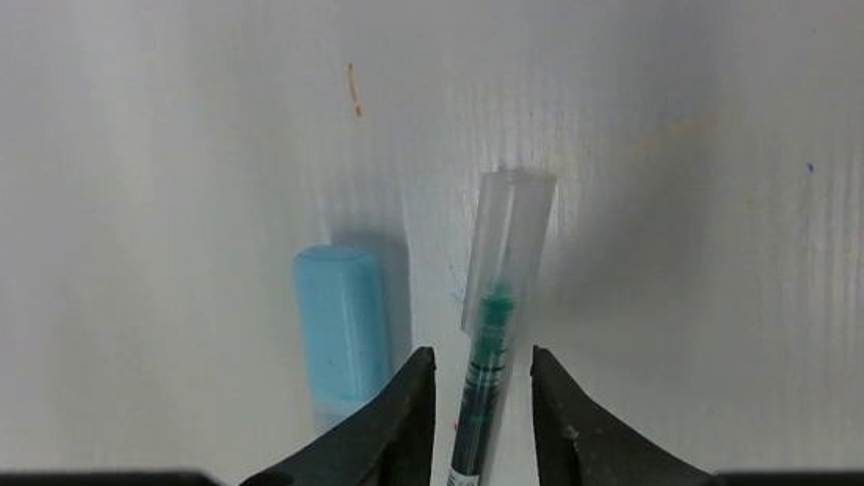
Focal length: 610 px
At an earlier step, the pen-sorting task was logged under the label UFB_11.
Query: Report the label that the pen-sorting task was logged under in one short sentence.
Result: The task was logged under the label UFB_11.
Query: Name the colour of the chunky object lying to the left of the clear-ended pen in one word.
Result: Blue
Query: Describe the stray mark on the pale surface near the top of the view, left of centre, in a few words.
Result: Short, broken orange line
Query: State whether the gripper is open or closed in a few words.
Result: Open, with fingers apart
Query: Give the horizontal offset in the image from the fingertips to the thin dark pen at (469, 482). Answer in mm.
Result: left by 4
